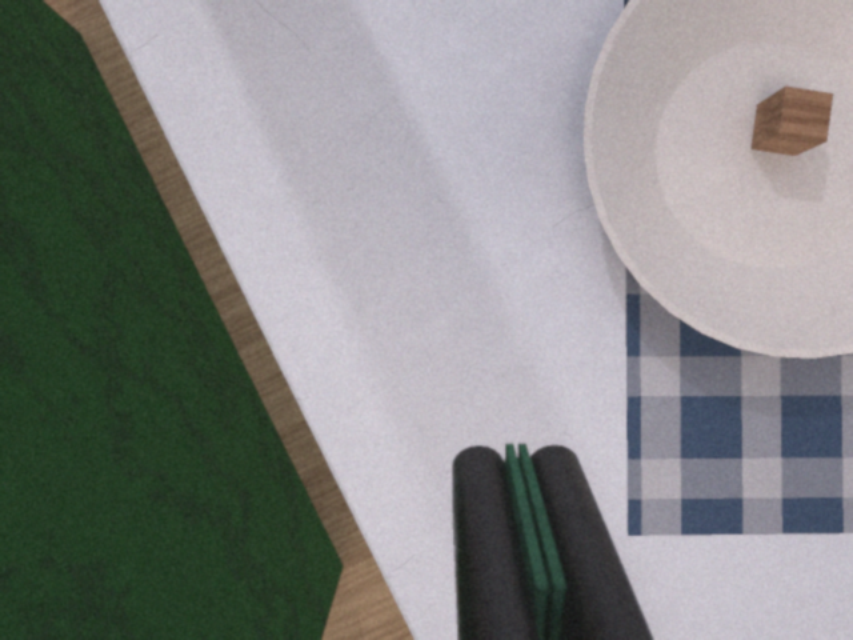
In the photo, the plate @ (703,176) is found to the right of the gripper.
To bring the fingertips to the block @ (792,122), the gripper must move 12.2 cm right, 5.6 cm up and 14.2 cm forward.
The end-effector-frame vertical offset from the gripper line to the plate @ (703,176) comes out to 3.5 cm up.
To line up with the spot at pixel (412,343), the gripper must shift left.
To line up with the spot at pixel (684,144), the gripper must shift right.
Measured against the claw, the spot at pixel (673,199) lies right.
